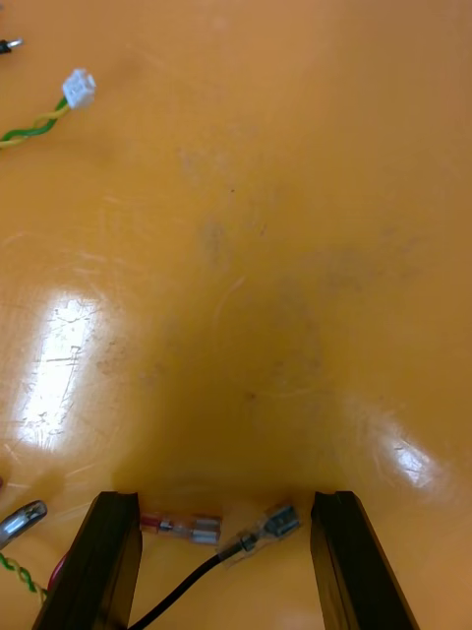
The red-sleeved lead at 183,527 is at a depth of 106 mm.
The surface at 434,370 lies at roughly 90 mm from the camera.
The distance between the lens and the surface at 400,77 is 72 mm.
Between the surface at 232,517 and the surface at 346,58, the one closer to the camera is the surface at 346,58.
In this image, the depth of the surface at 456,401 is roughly 93 mm.
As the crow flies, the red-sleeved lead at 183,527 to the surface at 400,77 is 117 mm.
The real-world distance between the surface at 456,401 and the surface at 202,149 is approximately 82 mm.
